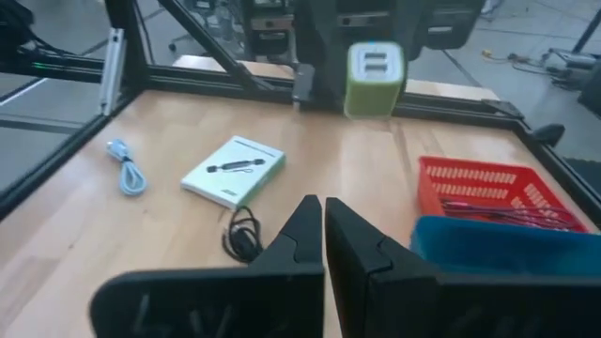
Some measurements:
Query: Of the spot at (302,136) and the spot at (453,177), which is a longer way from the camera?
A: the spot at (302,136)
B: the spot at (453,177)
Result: A
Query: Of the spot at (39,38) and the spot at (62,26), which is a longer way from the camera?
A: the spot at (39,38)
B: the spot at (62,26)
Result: B
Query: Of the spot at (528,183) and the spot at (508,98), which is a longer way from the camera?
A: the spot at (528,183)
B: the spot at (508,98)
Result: B
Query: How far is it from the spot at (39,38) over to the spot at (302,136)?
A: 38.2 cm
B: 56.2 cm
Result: B
